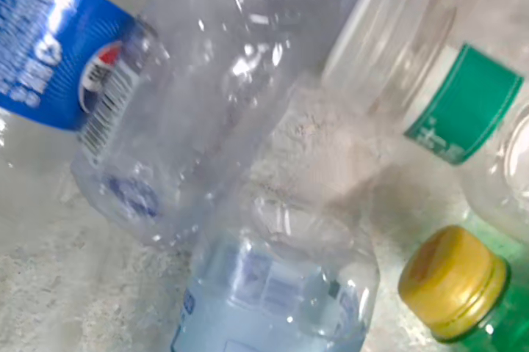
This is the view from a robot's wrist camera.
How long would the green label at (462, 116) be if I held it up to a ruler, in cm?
2.9 centimetres

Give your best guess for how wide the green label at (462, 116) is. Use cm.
1.8 centimetres

